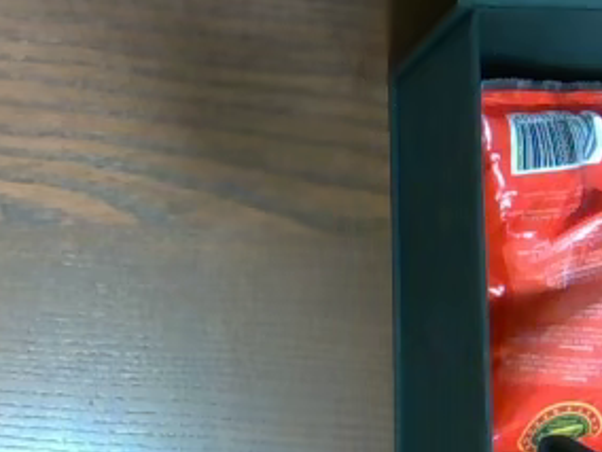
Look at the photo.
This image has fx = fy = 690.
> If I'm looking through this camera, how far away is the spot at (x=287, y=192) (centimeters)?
around 29.9 cm
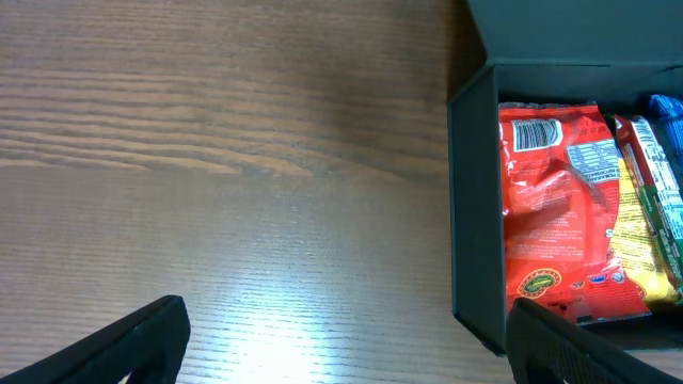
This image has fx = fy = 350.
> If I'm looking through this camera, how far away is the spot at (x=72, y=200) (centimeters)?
around 28.0 cm
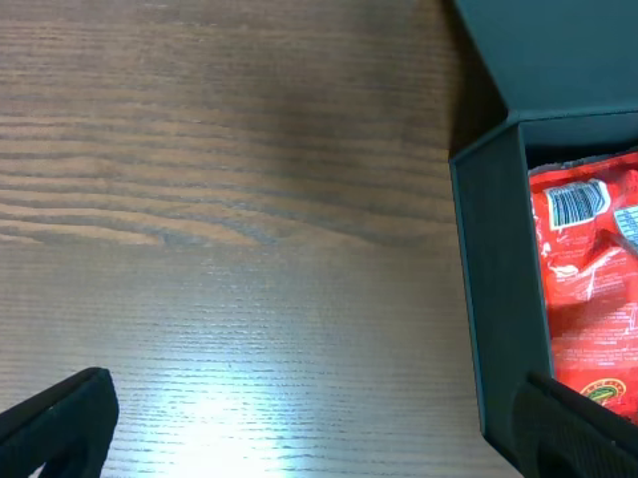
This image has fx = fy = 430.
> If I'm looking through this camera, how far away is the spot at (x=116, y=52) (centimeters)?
around 27.1 cm
